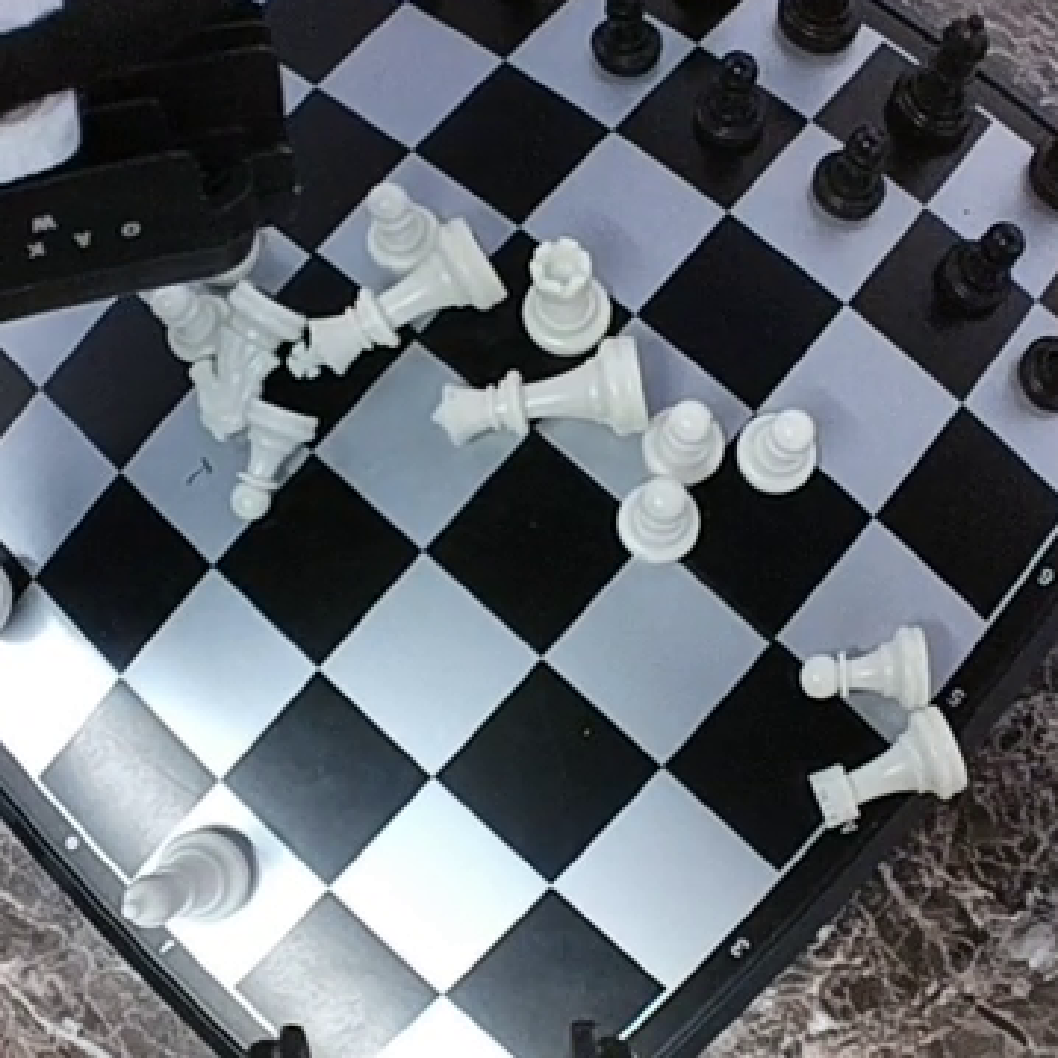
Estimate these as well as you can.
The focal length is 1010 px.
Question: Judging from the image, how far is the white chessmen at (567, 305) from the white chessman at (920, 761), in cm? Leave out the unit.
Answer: 10.9

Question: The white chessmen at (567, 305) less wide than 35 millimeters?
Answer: Yes

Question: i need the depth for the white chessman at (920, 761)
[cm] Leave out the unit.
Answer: 16.7

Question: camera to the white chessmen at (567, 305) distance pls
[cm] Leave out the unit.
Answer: 19.0

